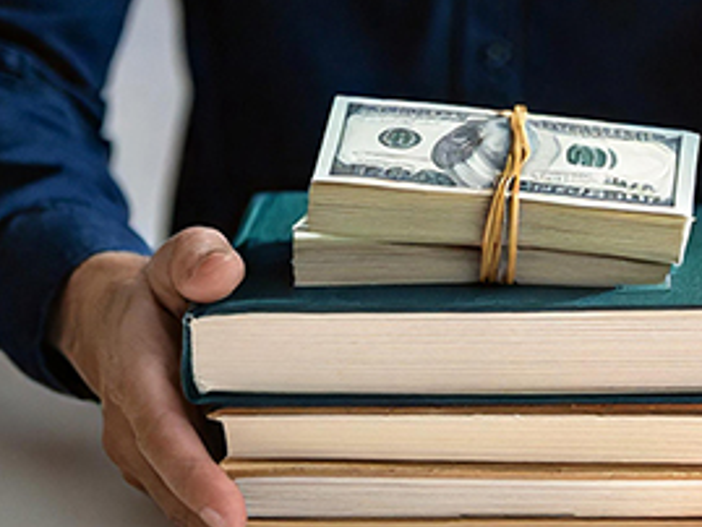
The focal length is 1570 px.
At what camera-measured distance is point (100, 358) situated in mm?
1047

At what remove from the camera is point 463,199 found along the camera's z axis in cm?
85

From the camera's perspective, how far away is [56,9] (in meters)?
1.57

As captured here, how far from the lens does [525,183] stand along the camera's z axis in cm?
85

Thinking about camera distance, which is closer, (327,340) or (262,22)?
(327,340)

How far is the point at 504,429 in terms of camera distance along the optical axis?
87cm

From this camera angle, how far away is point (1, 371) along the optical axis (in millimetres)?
2324

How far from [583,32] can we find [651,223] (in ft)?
2.70

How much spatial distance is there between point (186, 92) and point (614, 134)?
1.30 m

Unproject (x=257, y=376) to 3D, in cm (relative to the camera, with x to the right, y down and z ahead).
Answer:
(-5, 6, 87)

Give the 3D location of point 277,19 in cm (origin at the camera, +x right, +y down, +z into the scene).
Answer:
(-8, -26, 166)

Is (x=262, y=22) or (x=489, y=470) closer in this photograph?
(x=489, y=470)

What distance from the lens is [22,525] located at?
1.04 metres

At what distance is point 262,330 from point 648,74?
2.94ft

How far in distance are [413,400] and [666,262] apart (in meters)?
0.16

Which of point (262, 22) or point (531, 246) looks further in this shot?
point (262, 22)

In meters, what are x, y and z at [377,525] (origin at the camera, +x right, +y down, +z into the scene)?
(0.02, 0.15, 0.91)

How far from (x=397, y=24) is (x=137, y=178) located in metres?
0.68

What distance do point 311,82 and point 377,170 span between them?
83 cm

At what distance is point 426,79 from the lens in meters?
1.66

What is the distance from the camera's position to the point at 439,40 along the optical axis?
164 cm
